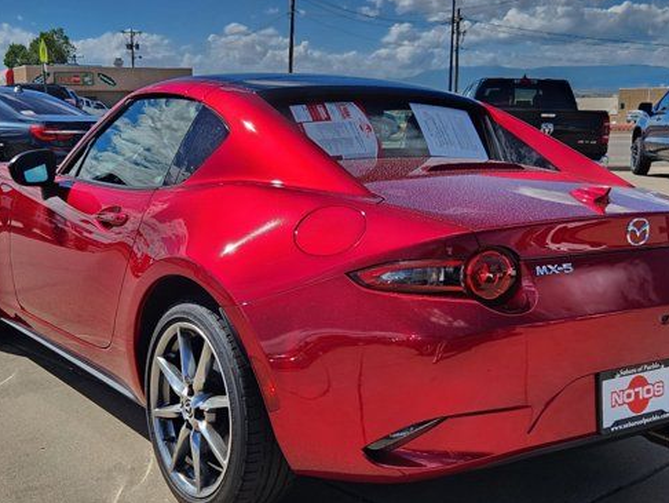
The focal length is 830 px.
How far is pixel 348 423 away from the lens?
221 cm

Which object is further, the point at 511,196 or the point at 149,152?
the point at 149,152

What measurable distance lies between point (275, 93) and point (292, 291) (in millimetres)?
982

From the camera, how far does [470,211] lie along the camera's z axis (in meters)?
2.30

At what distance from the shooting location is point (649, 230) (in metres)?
2.48

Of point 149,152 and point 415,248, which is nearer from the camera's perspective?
point 415,248

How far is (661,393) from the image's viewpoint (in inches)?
99.2

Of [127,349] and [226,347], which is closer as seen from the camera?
[226,347]

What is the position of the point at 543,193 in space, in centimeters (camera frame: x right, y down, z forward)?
(64, -18, 259)

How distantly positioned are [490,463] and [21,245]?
8.09 feet

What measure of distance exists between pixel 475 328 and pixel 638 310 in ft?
1.79

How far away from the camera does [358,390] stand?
2.18 m

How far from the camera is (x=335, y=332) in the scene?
2184 mm

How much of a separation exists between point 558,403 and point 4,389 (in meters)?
2.70

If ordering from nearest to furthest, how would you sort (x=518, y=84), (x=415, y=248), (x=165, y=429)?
(x=415, y=248) → (x=165, y=429) → (x=518, y=84)

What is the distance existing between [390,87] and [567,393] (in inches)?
64.2

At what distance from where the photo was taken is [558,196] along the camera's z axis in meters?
2.56

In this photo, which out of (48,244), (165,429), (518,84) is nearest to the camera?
(165,429)

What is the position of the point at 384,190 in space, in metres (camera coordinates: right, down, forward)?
(0.15, -0.18, 2.45)

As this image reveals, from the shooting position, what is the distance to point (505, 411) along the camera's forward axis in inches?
86.6

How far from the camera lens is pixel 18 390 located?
12.6 ft

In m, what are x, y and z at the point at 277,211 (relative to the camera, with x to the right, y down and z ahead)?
(-0.17, -0.12, 2.41)

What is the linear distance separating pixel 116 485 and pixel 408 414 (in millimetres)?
1289
